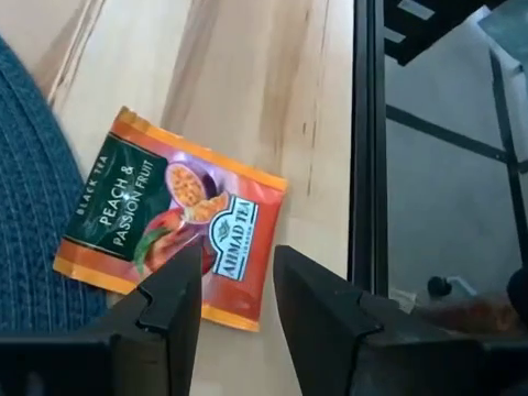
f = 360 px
[request] What's the horizontal offset of the orange tea sachet @ column 172, row 196 from the tool tip in this view? Use centimeters.
[reply] 2.5 left
[request] How far forward is the orange tea sachet @ column 172, row 196, measured from the fingertips along where the gripper points? Use centimeters.
[reply] 3.0
